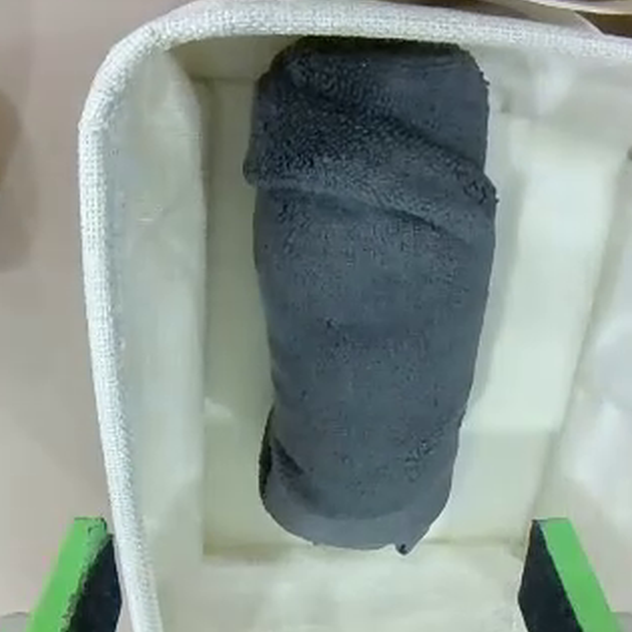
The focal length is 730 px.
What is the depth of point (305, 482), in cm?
27.6
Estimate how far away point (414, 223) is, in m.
0.219
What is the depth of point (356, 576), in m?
0.368
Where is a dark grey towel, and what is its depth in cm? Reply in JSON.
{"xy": [368, 287], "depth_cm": 23.0}
